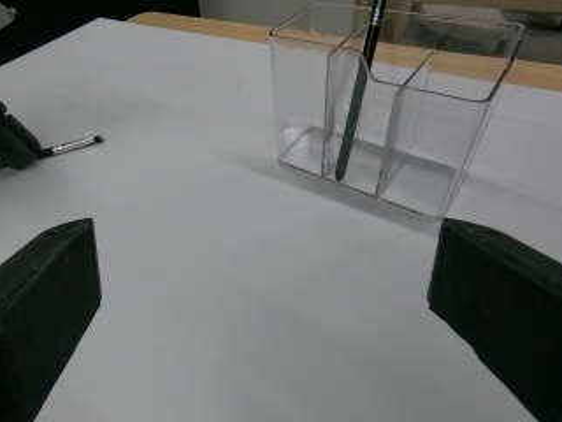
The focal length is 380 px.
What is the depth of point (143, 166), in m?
0.326
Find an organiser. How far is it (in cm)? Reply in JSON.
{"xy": [436, 74], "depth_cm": 24.3}
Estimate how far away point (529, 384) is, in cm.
7.1
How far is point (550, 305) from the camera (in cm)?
6.6
